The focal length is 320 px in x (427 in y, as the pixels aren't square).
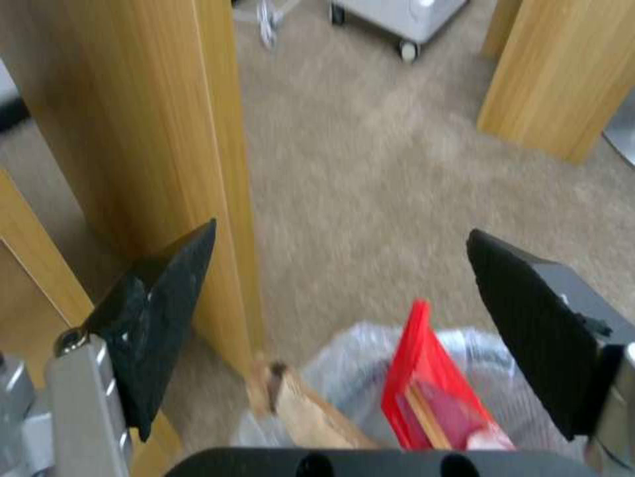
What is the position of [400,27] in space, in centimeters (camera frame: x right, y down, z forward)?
(24.0, -44.8, 90.5)

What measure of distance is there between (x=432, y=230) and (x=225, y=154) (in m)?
0.47

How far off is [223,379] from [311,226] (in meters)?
0.26

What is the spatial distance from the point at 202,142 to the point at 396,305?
38.5cm

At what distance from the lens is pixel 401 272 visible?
0.56 meters

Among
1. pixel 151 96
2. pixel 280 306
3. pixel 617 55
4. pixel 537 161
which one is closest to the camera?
pixel 151 96

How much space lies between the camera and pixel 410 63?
931 mm

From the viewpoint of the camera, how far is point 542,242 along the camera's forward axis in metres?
0.61

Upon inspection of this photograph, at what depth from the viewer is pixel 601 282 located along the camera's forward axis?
56.8 cm

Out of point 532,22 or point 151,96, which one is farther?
point 532,22

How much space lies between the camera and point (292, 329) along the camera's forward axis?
495mm

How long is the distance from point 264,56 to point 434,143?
1.655ft

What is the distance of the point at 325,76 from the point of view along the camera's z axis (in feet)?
2.87

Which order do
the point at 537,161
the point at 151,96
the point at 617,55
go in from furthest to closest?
the point at 537,161
the point at 617,55
the point at 151,96

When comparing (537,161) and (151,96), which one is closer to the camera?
(151,96)

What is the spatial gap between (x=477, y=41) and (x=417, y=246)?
73.9 cm

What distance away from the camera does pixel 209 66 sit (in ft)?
0.67

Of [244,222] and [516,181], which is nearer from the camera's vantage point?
[244,222]

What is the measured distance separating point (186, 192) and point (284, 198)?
34.7 cm

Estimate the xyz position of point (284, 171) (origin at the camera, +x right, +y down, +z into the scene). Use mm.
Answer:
(-64, -108, 676)

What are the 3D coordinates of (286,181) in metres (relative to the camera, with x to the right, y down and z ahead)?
(-0.058, -0.089, 0.660)

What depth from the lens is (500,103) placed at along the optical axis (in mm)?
733

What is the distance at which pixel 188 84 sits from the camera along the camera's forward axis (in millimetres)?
218
